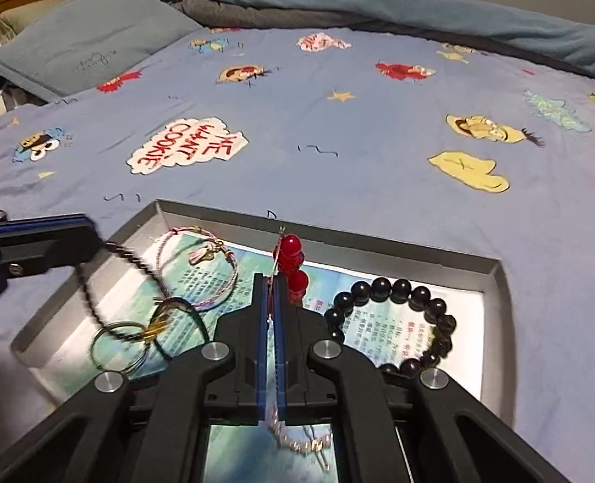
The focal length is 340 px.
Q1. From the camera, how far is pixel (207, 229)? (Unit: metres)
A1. 0.284 m, roughly.

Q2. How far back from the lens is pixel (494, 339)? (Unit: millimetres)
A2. Somewhere near 184 mm.

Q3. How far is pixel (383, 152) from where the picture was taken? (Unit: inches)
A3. It's roughly 15.0 in from the lens.

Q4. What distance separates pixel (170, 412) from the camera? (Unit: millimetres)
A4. Roughly 60 mm from the viewpoint.

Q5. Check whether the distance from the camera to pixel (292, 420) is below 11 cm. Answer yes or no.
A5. Yes

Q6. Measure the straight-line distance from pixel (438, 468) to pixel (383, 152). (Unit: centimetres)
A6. Around 36.9 cm.

